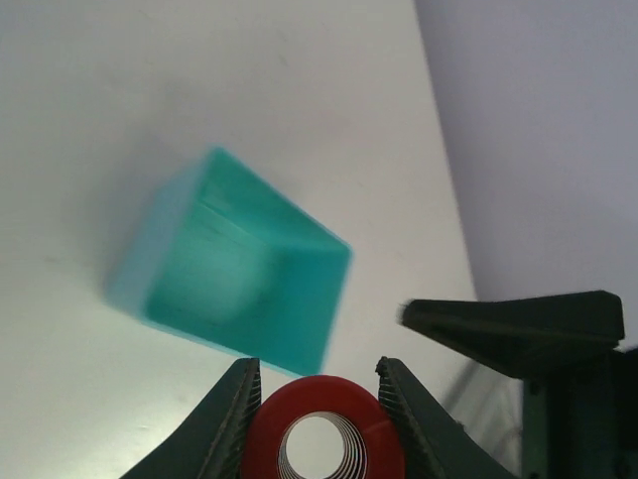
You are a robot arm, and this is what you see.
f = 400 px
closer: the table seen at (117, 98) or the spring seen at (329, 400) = spring
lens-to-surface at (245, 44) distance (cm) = 34
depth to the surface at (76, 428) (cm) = 23
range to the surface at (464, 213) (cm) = 66
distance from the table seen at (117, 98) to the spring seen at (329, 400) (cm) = 25
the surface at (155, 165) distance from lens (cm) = 27
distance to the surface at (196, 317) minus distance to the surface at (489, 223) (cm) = -35
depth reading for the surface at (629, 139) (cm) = 50
